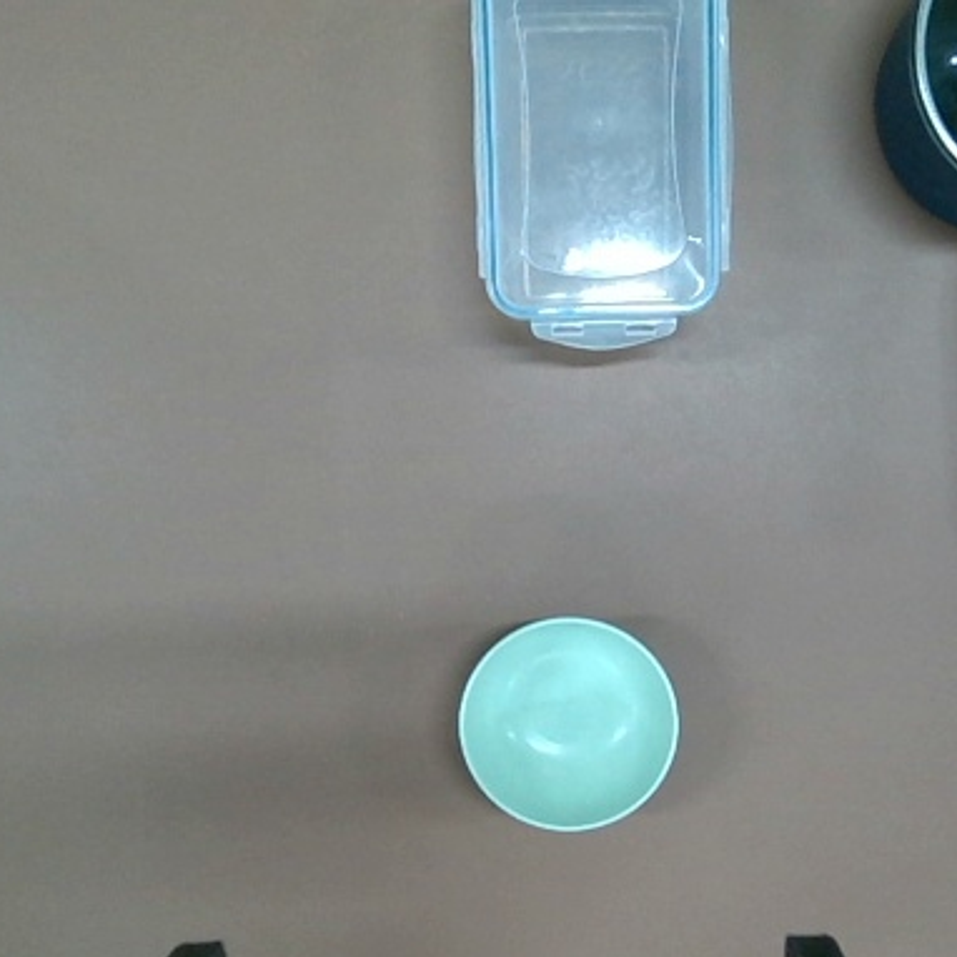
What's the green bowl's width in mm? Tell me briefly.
138 millimeters, roughly.
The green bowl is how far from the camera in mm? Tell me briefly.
644 millimeters, roughly.
